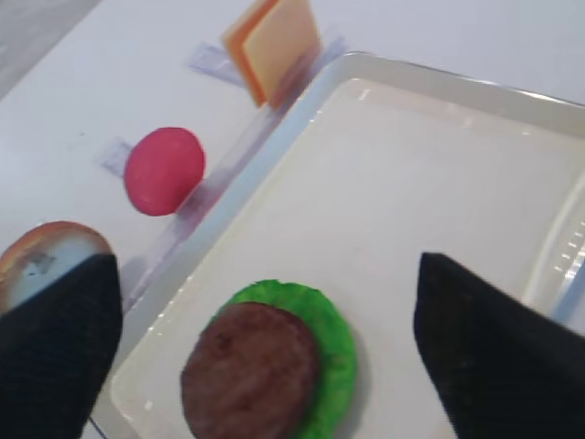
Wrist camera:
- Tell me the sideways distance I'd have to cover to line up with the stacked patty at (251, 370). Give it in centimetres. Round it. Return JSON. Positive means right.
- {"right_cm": -1}
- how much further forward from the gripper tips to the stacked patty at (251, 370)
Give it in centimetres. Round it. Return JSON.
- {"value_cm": 14}
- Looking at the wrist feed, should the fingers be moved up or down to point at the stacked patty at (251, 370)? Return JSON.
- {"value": "down"}
